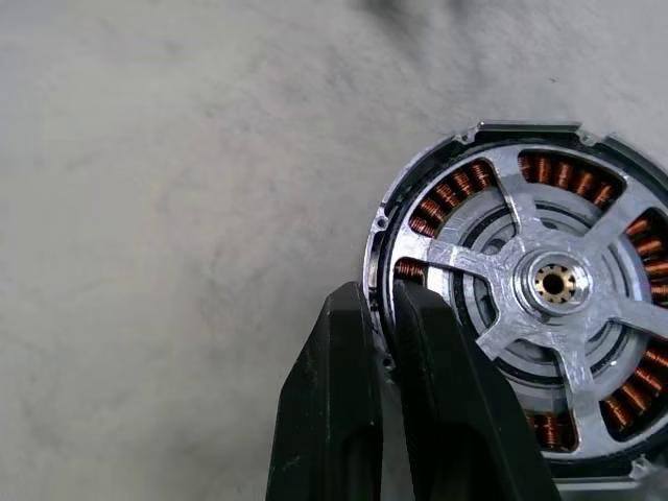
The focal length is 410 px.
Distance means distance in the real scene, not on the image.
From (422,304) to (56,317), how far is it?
0.076 meters

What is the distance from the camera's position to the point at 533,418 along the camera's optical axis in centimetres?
8.8

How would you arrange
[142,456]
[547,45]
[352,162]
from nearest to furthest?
1. [142,456]
2. [352,162]
3. [547,45]

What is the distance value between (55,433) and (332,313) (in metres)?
0.061

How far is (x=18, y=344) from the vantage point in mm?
84

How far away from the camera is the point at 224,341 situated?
0.307ft

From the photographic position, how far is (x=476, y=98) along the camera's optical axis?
5.13 inches

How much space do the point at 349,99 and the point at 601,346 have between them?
89 millimetres

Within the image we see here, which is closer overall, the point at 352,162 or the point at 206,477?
the point at 206,477

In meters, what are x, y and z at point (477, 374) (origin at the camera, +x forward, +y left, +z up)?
(0.064, -0.023, -0.019)

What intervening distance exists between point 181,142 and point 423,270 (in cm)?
6.7

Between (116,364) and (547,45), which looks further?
(547,45)

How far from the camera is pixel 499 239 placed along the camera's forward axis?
9.9 cm

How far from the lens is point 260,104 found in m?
0.110

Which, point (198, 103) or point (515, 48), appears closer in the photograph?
point (198, 103)

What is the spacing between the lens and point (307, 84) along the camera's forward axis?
11.5 cm

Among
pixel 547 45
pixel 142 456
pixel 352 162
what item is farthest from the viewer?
pixel 547 45

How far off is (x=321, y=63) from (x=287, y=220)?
0.162ft

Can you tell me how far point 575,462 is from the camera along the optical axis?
84 millimetres

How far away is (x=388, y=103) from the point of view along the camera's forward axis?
0.121m

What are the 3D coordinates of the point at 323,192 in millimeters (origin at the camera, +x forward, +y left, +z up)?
(109, 2, 16)

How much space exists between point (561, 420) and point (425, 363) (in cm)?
4.6

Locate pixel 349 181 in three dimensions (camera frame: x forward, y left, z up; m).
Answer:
(0.112, -0.005, 0.019)
